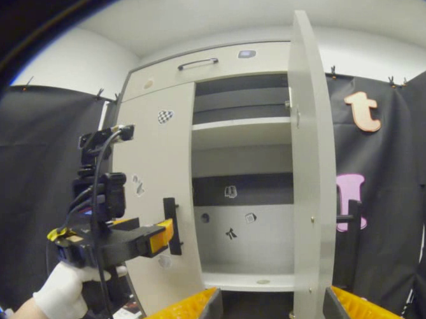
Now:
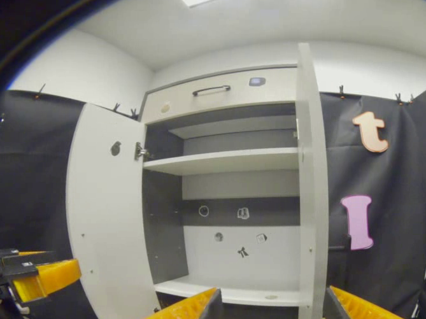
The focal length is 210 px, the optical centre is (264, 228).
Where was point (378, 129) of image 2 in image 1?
[371, 109]
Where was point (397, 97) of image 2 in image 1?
[390, 80]
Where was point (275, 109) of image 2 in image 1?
[265, 81]
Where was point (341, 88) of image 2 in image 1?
[333, 69]
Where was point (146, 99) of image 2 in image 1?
[129, 78]
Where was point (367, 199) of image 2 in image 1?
[360, 178]
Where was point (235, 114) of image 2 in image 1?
[222, 87]
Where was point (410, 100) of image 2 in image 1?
[403, 83]
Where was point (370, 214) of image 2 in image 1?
[363, 193]
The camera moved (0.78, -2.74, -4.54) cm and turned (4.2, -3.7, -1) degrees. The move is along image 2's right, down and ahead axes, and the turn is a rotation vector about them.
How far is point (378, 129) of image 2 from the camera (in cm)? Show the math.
Match in image 1: (371, 109)
Lens distortion: too large to triangulate
Depth by eye ≈ 78.3 cm
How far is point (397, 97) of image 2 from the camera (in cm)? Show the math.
Match in image 1: (390, 80)
Lens distortion: too large to triangulate
Depth by eye ≈ 73.3 cm
